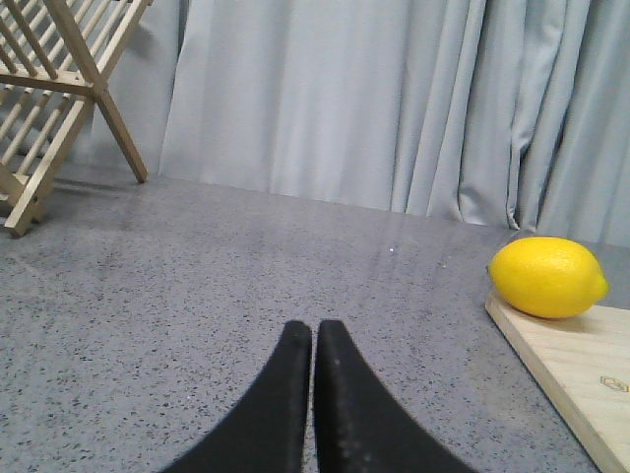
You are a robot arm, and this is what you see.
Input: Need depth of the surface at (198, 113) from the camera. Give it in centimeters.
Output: 74.9 cm
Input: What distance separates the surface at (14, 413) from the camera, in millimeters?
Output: 246 mm
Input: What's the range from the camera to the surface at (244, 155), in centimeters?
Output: 77.2 cm
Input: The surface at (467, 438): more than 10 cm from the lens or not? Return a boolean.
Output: true
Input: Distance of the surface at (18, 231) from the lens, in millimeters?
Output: 458 mm
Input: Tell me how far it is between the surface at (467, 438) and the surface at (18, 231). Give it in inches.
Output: 16.6 in
